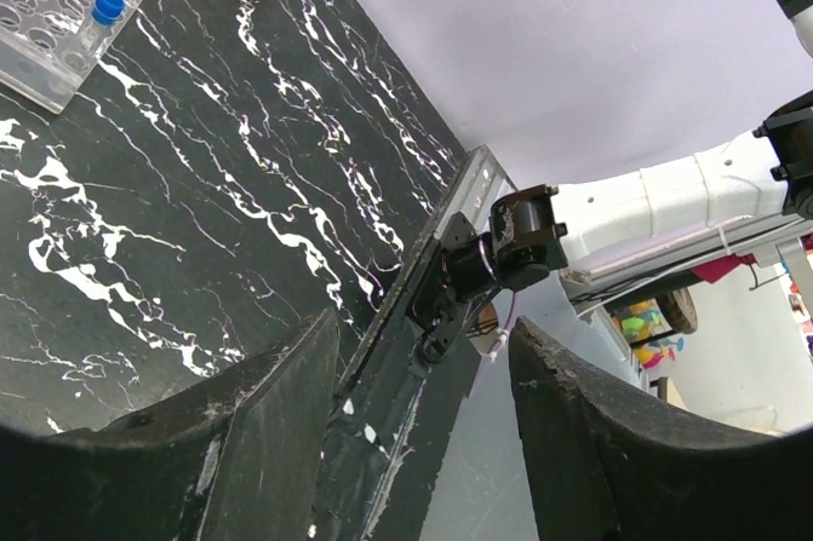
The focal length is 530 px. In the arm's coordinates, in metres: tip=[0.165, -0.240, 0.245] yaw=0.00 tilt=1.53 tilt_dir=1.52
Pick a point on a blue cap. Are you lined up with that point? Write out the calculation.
Blue cap: pixel (109, 3)
Where the gripper would land if lowered straight down: (82, 458)
Gap right in the picture: about -0.100 m, after correcting for the viewing angle (in raw pixels, the point is right of the landing spot)
Gap up in the picture: about 0.208 m
Picture right, in the arm's axes = (cos(yaw), sin(yaw)) = (cos(0.00), sin(0.00)) = (1.000, 0.000)
Picture up, in the arm's axes = (-sin(yaw), cos(yaw)) = (0.000, 1.000)
Move = gap right * picture right + gap up * picture up = -0.100 * (1.000, 0.000) + 0.208 * (0.000, 1.000) = (-0.100, 0.208) m
Goal = tip + move = (0.165, -0.240) + (-0.100, 0.208) = (0.065, -0.032) m
Distance to move = sqrt((-0.100)^2 + 0.208^2) = 0.231 m
Lined up (within 0.02 m)? 0.231 >= 0.02, so no
